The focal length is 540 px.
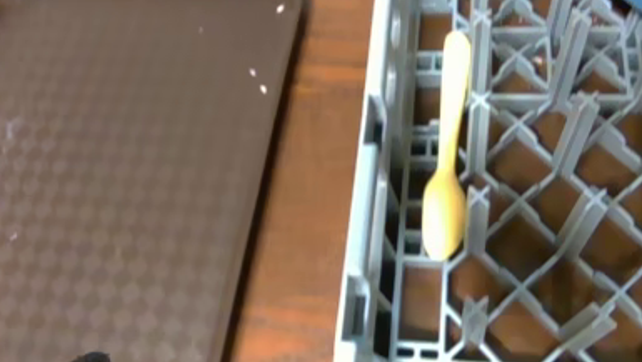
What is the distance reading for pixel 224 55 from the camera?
43.8cm

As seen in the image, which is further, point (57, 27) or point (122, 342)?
point (57, 27)

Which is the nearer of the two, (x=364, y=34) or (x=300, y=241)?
(x=300, y=241)

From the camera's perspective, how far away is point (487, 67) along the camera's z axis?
1.102 feet

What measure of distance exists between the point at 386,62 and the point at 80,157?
0.853 ft

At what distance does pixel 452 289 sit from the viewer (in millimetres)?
321

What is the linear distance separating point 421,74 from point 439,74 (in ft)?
0.042

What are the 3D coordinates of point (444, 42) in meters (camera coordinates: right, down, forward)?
(0.091, -0.102, 0.395)

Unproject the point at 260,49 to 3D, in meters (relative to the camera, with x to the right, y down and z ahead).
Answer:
(-0.045, -0.103, 0.432)

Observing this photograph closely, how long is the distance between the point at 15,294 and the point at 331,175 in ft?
0.761

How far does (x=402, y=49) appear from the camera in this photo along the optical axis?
336 mm

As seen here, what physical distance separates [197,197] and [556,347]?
253 mm

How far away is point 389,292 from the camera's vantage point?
321mm

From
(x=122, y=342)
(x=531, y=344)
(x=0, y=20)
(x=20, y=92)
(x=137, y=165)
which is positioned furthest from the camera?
(x=0, y=20)

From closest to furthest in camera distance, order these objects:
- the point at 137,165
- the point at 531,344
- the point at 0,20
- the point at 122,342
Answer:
1. the point at 531,344
2. the point at 122,342
3. the point at 137,165
4. the point at 0,20

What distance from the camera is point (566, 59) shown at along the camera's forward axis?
303mm

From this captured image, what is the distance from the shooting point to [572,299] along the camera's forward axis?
302 mm

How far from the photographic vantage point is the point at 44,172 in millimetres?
428

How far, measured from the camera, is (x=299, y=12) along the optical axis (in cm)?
43.2

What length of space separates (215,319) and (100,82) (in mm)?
225

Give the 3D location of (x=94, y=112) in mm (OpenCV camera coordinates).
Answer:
(-176, -53, 443)

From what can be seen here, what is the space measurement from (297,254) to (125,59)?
0.228m
